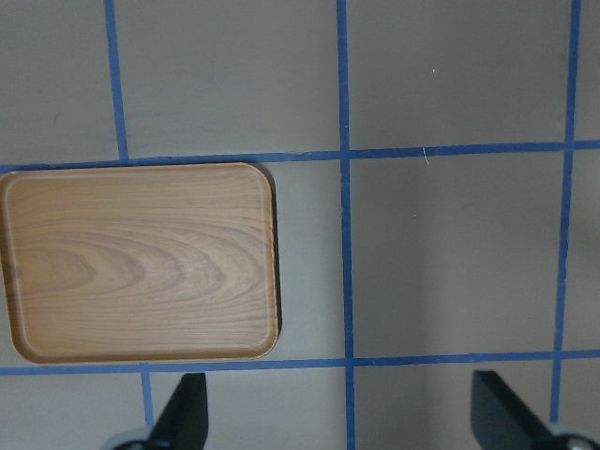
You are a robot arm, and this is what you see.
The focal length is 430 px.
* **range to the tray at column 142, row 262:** 49.5 cm
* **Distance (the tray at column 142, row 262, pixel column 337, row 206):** 23.1 cm
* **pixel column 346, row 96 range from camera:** 46.6 cm
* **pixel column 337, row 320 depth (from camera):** 50.3 cm
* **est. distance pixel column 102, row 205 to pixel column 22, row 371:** 23.0 cm
